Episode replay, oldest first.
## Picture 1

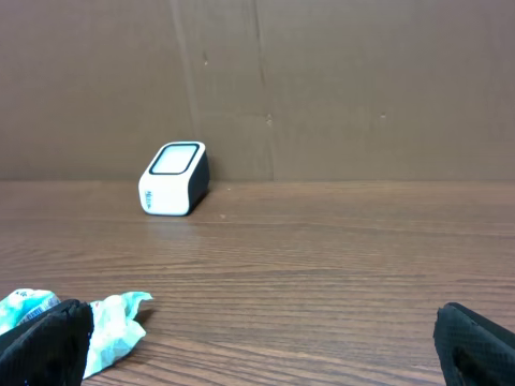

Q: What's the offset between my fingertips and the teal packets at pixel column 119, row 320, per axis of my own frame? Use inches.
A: About 5.4 in left, 6.4 in down and 6.4 in forward.
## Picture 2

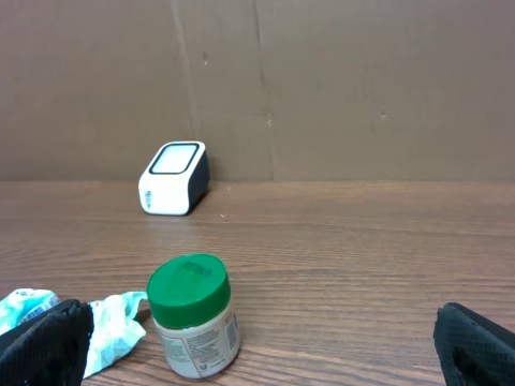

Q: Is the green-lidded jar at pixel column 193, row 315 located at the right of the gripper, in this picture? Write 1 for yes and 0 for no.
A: 0
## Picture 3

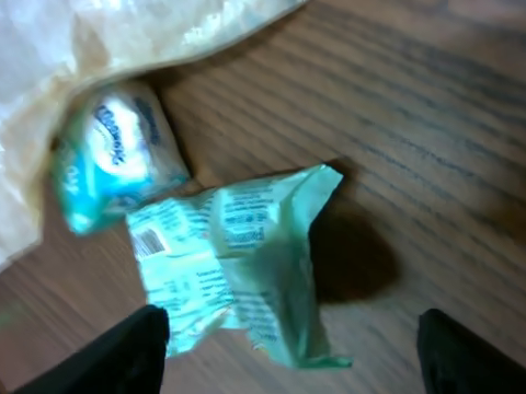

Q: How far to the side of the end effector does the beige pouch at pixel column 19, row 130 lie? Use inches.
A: Roughly 4.7 in left.
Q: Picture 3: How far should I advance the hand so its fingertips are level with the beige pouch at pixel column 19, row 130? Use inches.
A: 3.0 in forward.
